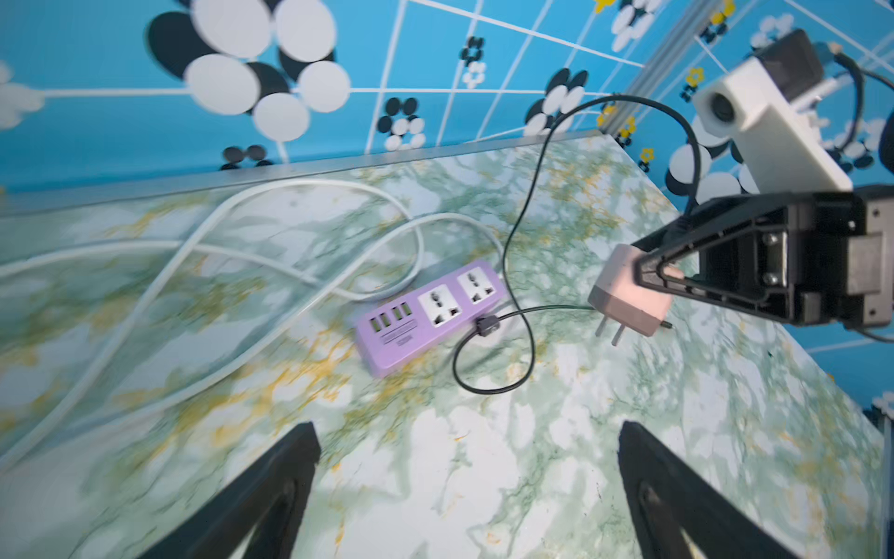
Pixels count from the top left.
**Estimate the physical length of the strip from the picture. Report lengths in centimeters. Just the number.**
16.8

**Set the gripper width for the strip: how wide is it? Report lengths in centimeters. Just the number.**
5.4

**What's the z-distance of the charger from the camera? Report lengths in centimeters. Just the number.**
20.2

